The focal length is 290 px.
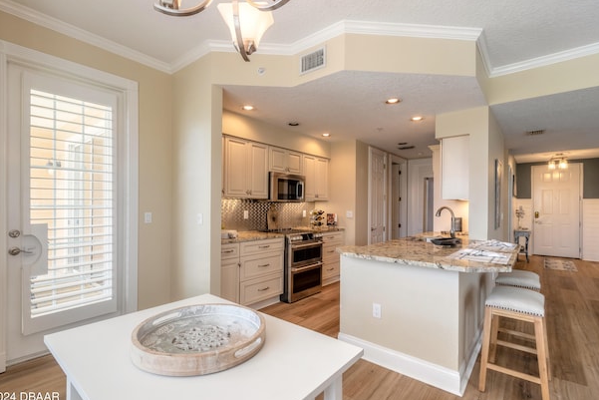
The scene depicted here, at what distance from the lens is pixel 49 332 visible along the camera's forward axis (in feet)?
7.96

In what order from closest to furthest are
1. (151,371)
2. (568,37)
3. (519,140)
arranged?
(151,371) → (568,37) → (519,140)

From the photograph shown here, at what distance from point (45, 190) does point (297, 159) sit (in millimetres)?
3049

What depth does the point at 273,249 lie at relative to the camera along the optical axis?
144 inches

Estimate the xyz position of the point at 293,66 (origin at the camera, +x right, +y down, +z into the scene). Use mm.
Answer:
(-56, -1237, 2740)

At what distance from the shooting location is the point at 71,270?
2512 millimetres

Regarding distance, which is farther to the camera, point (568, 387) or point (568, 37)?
point (568, 37)

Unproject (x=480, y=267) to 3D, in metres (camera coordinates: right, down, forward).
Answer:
(1.13, 0.42, 1.83)

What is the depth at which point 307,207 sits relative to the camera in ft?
17.0

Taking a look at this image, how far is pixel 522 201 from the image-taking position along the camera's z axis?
7.52 m

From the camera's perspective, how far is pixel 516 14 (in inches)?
86.0

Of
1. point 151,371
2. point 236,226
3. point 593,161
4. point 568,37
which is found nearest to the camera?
point 151,371

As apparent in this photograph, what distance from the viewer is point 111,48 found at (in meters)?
2.72

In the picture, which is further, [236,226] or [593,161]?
[593,161]

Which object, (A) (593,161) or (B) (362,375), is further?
(A) (593,161)

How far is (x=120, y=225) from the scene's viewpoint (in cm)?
282

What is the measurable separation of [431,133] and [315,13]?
2.85 m

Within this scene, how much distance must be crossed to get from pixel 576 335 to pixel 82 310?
4672 millimetres

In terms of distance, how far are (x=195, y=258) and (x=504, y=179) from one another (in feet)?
15.8

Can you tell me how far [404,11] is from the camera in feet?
7.26

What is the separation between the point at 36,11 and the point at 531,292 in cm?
428

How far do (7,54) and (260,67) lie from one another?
1.90 metres

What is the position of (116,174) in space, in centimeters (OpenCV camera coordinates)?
(-174, -24, 278)
